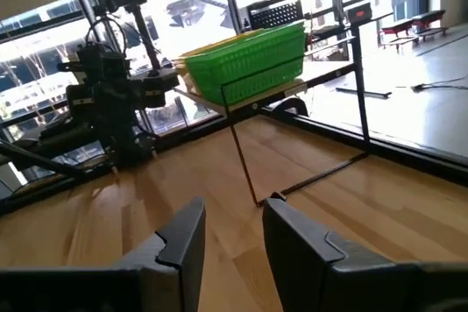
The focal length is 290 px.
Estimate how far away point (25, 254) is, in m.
0.483
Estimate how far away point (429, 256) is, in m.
0.266
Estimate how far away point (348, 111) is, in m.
2.809
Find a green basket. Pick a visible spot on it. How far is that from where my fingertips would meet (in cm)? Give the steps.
Where the fingertips would meet: at (236, 206), depth ≈ 10.9 cm
Green basket: at (225, 66), depth ≈ 35.2 cm
Forward = object depth - fingertip depth = 35.2 - 10.9 = 24.3 cm
Right of the fingertips ≈ 1.0 cm
Down from the fingertips ≈ -13.2 cm
Total distance = √(forward² + right² + down²) = √(24.3² + 1.0² + (-13.2)²) = 27.7 cm
